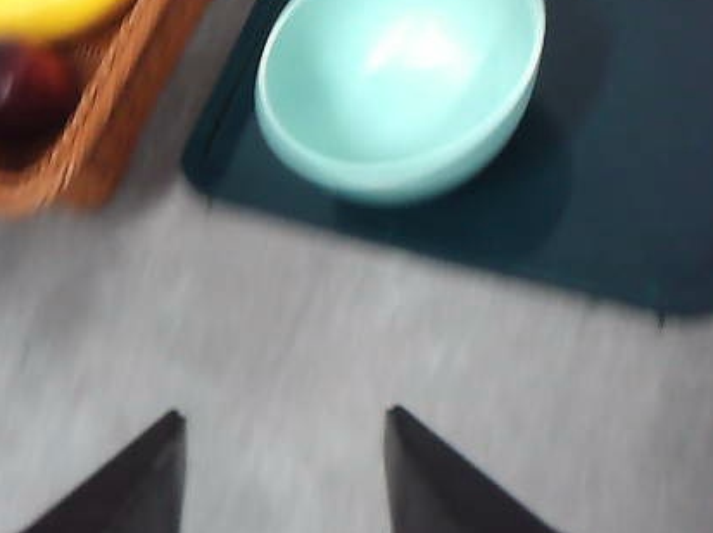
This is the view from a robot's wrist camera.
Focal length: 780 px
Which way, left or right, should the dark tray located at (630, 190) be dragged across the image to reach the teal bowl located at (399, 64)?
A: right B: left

B: left

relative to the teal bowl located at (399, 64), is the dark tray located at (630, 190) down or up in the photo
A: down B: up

A: down

